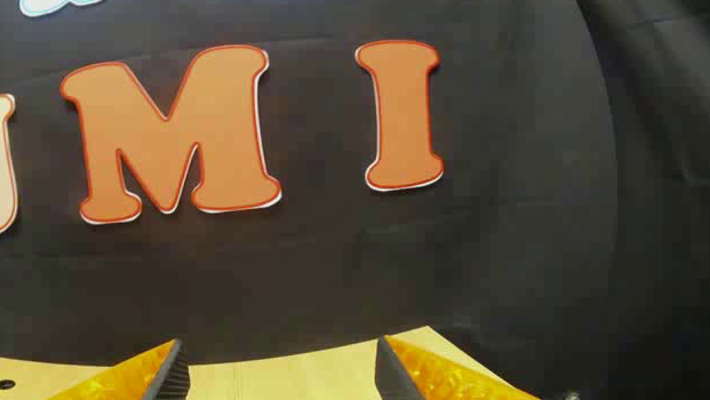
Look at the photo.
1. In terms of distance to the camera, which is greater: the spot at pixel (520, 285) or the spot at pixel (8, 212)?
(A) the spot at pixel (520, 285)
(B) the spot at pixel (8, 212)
A
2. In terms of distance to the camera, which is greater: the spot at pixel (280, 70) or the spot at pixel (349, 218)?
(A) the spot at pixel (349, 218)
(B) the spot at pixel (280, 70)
A
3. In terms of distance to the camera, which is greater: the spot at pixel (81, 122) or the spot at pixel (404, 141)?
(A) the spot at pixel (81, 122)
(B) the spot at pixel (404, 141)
B
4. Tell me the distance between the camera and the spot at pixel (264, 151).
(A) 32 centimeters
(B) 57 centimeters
B
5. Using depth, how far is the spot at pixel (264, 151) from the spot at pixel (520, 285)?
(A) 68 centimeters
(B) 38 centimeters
A
